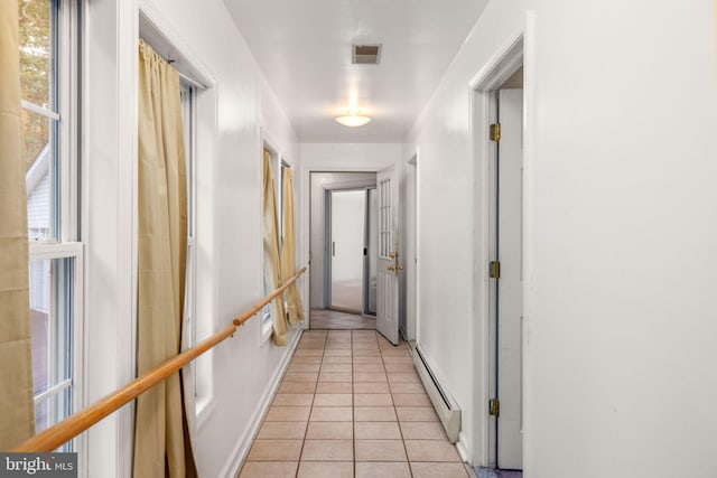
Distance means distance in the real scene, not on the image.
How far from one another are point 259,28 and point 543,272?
2.02 metres

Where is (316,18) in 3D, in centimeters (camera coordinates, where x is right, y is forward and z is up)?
(-23, 227, 120)

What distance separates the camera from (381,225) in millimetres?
5531

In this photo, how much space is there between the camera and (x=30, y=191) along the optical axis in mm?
1017

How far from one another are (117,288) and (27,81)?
1.83 feet

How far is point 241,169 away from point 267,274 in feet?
4.58

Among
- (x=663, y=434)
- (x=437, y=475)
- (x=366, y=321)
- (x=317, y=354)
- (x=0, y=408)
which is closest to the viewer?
(x=0, y=408)

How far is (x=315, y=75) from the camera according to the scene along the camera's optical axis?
3.17 m

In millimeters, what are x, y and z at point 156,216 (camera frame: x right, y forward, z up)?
(-652, 1351, 72)

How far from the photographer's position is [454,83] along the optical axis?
287cm

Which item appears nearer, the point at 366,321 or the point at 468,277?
the point at 468,277

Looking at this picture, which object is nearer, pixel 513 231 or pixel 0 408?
pixel 0 408

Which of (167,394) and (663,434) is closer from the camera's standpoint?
(663,434)

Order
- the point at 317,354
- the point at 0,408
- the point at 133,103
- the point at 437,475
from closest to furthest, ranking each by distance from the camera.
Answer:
1. the point at 0,408
2. the point at 133,103
3. the point at 437,475
4. the point at 317,354

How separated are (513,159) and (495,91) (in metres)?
0.41

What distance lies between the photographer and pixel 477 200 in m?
2.37

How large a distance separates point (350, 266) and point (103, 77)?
8.66 m

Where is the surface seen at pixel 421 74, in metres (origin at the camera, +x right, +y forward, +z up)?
(0.47, 3.13, 1.23)

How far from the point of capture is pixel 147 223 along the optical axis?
51.8 inches

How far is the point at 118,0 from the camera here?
117cm

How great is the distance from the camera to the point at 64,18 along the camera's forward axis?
44.5 inches

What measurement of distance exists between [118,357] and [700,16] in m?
1.59

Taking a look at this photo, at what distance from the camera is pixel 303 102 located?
12.6ft
